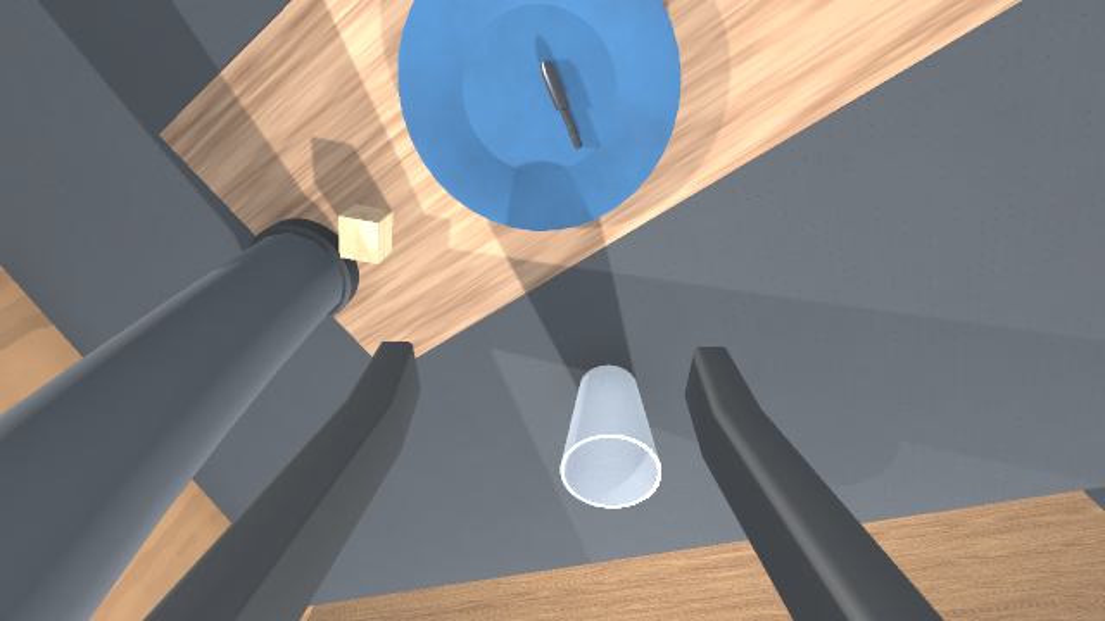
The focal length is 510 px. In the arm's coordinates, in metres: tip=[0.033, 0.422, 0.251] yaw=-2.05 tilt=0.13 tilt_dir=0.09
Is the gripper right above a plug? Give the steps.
Plug: pixel (560, 99)
Where the gripper would land: (585, 136)
Offset right in the image ≈ -0.018 m
Offset up in the image ≈ 0.027 m
Image right, in the arm's axes = (cos(yaw), sin(yaw)) = (cos(-2.05), sin(-2.05)) = (-0.461, -0.887)
Image up, in the arm's axes = (-sin(yaw), cos(yaw)) = (0.887, -0.461)
Move = offset right × image right + offset up × image up = -0.018 × (-0.461, -0.887) + 0.027 × (0.887, -0.461) = (0.032, 0.004) m
Goal = tip + move = (0.033, 0.422) + (0.032, 0.004) = (0.065, 0.426) m
Length of the move = √(0.032² + 0.004²) = 0.032 m
Lined up (within 0.02 m)? 0.032 ≥ 0.02, so no
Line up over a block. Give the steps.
Block: pixel (365, 233)
Where the gripper would land: (585, 136)
Offset right in the image ≈ -0.167 m
Offset up in the image ≈ -0.073 m
Image right, in the arm's axes = (cos(yaw), sin(yaw)) = (cos(-2.05), sin(-2.05)) = (-0.461, -0.887)
Image up, in the arm's axes = (-sin(yaw), cos(yaw)) = (0.887, -0.461)
Move = offset right × image right + offset up × image up = -0.167 × (-0.461, -0.887) + (-0.073) × (0.887, -0.461) = (0.012, 0.182) m
Goal = tip + move = (0.033, 0.422) + (0.012, 0.182) = (0.045, 0.604) m
Length of the move = √(0.012² + 0.182²) = 0.182 m
Already lined up (within 0.02 m)? 0.182 ≥ 0.02, so no
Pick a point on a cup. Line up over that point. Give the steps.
Cup: pixel (610, 459)
Where the gripper would land: (585, 136)
Offset right in the image ≈ 0.035 m
Offset up in the image ≈ -0.263 m
Image right, in the arm's axes = (cos(yaw), sin(yaw)) = (cos(-2.05), sin(-2.05)) = (-0.461, -0.887)
Image up, in the arm's axes = (-sin(yaw), cos(yaw)) = (0.887, -0.461)
Move = offset right × image right + offset up × image up = 0.035 × (-0.461, -0.887) + (-0.263) × (0.887, -0.461) = (-0.249, 0.090) m
Goal = tip + move = (0.033, 0.422) + (-0.249, 0.090) = (-0.216, 0.512) m
Length of the move = √((-0.249)² + 0.090²) = 0.265 m
Already lined up (within 0.02 m)? 0.265 ≥ 0.02, so no
